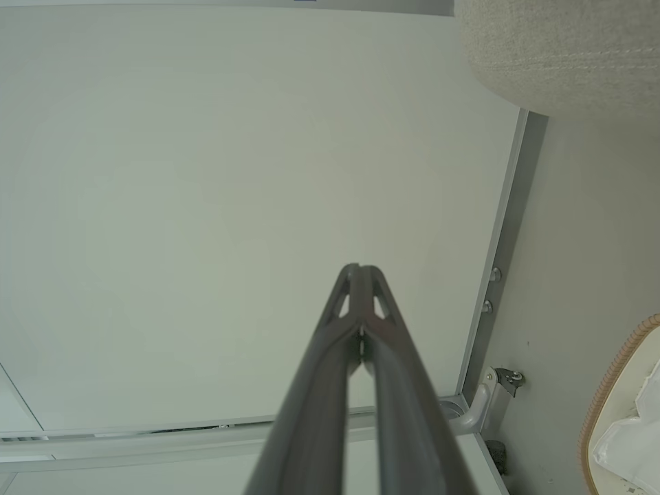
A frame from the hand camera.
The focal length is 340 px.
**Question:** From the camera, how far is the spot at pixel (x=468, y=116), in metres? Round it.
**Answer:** Around 0.62 m.

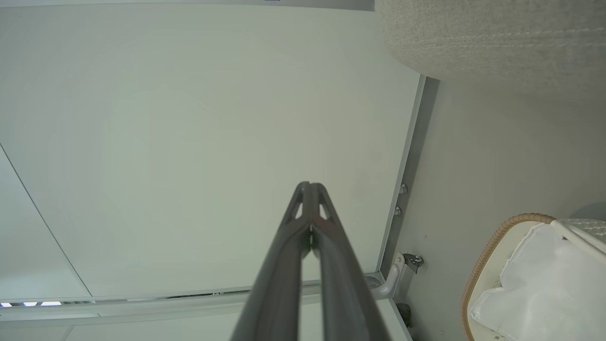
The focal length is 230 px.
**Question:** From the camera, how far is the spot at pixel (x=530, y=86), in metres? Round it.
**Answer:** Around 0.18 m.

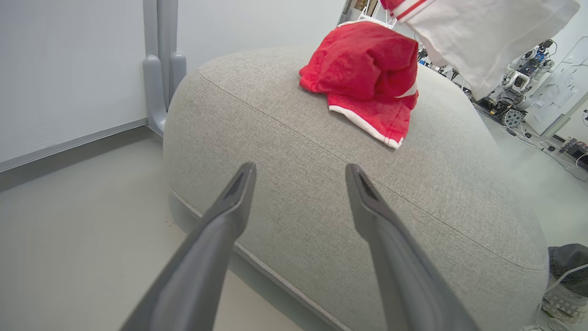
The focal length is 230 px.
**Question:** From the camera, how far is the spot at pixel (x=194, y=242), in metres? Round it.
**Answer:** Around 0.06 m.

